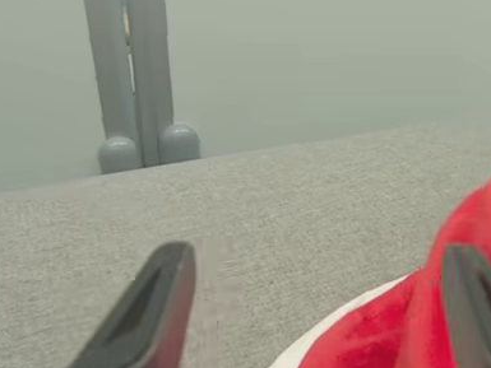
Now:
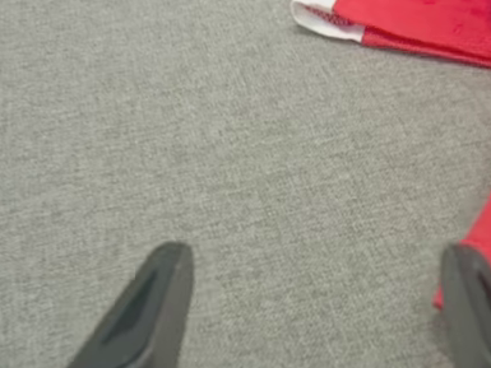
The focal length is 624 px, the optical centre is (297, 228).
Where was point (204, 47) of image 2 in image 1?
out of view
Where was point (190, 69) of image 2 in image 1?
out of view
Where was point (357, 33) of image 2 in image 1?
out of view
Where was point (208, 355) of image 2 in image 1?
out of view
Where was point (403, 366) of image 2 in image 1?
out of view
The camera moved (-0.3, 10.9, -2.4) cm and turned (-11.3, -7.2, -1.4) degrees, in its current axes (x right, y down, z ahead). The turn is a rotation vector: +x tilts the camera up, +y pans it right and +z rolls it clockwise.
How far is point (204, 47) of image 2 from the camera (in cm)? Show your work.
Same point in image 1: out of view, so can't triangulate
Depth ≈ 22.1 cm
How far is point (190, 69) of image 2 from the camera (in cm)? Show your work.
Same point in image 1: out of view, so can't triangulate
Depth ≈ 21.2 cm
